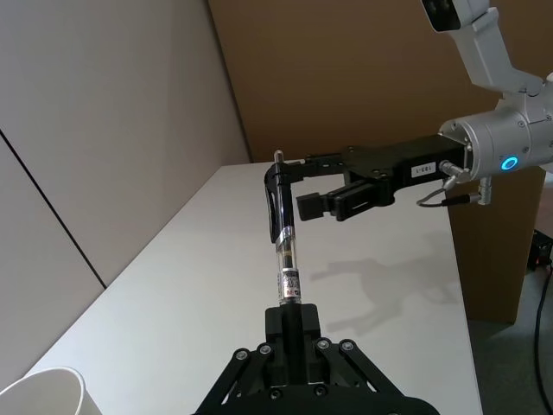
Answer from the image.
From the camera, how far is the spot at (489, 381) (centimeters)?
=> 90.2 cm.
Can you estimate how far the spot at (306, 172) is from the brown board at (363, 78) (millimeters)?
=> 546 mm.
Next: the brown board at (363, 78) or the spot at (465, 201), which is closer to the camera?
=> The spot at (465, 201).
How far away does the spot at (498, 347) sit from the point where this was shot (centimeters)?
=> 98.0 cm.
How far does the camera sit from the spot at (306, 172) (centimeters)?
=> 33.2 cm.
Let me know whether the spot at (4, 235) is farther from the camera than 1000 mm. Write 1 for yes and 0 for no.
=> 0
